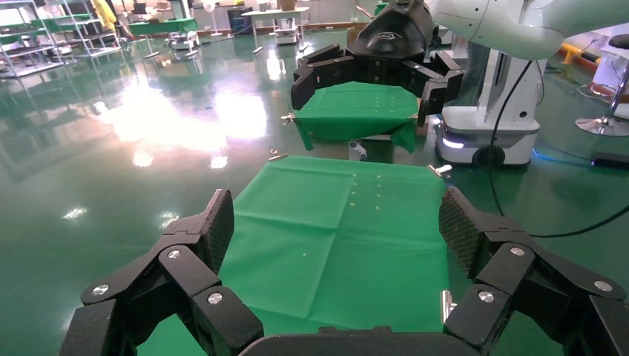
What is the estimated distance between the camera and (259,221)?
3.200ft

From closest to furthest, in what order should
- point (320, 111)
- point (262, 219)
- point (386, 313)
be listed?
point (386, 313) < point (262, 219) < point (320, 111)

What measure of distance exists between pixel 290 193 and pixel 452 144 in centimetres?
167.7

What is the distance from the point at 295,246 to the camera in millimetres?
884

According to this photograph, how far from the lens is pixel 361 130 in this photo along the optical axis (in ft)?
6.706

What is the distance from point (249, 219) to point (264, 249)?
5.49 inches

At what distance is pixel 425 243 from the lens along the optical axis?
887 mm

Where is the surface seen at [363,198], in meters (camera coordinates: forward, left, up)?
(1.078, -0.159, -0.055)

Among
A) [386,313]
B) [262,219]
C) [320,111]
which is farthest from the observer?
[320,111]

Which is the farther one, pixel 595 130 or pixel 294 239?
pixel 595 130

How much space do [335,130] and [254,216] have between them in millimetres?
1244

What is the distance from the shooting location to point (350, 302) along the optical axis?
0.721m

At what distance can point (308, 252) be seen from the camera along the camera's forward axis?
86.0 cm

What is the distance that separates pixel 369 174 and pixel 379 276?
494 mm

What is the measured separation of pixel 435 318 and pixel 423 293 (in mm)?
68

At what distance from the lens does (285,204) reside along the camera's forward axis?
105.4cm

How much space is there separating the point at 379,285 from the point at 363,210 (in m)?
0.308

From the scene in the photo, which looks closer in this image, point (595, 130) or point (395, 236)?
point (395, 236)

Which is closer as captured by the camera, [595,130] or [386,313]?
[386,313]

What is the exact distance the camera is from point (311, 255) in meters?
0.852

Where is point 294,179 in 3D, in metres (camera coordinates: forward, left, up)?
(1.182, 0.075, 0.010)

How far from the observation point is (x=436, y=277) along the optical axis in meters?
0.787

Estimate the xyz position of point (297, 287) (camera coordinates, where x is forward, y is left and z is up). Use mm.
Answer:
(756, 43, -247)
